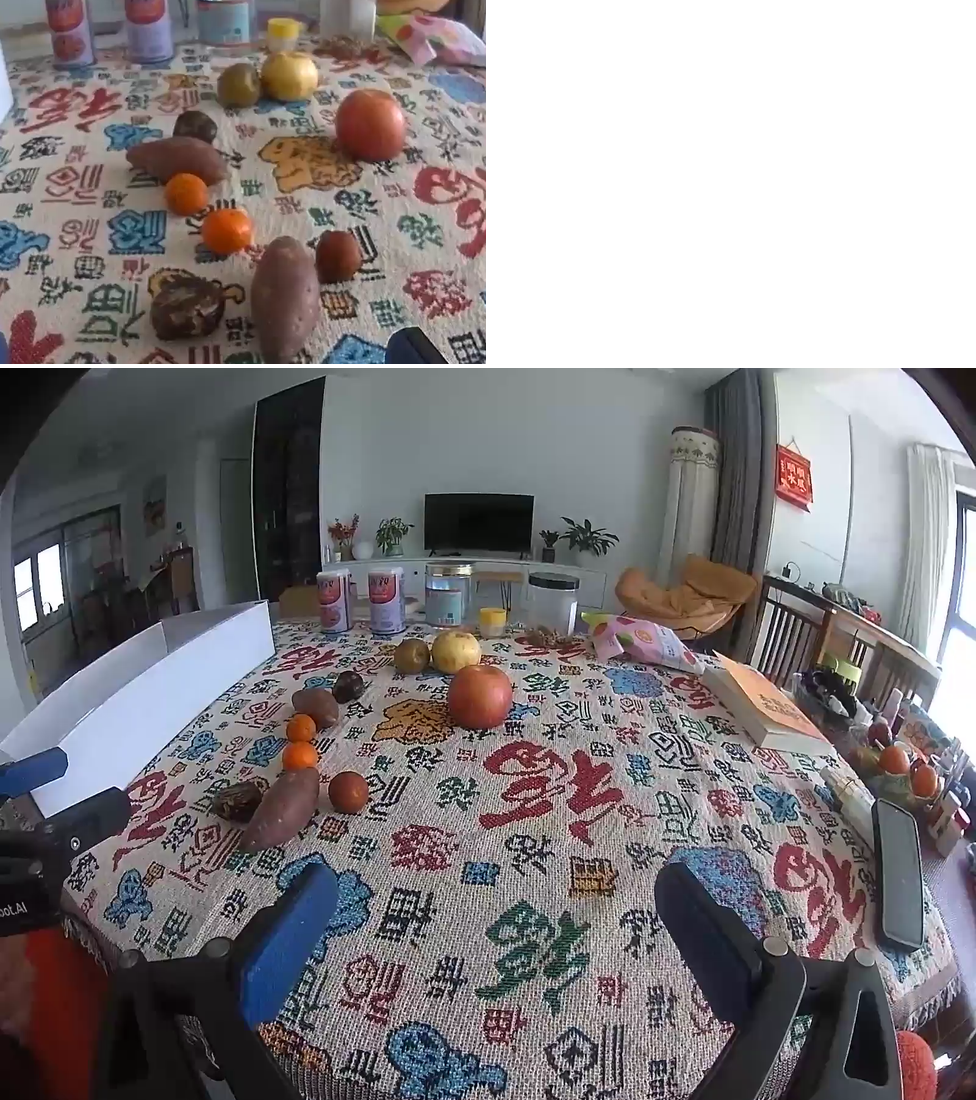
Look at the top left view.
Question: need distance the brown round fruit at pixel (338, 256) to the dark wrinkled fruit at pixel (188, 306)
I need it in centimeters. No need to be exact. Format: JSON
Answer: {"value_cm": 10}

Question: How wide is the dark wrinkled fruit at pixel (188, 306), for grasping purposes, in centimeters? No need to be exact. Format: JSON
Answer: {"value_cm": 4}

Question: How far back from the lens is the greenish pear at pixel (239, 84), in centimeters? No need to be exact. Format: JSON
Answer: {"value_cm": 47}

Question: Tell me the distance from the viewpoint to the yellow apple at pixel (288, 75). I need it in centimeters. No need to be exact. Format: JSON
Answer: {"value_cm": 47}

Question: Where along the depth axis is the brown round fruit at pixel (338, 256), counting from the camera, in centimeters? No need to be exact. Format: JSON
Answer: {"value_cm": 26}

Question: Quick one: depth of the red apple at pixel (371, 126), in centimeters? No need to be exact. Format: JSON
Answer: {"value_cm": 36}

